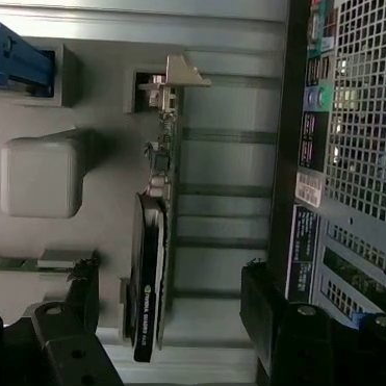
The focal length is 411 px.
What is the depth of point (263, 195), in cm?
30.2
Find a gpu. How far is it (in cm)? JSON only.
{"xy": [150, 263], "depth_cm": 22.2}
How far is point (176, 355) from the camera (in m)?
0.32
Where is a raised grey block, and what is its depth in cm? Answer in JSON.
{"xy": [39, 177], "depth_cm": 15.0}
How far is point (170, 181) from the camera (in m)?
0.22
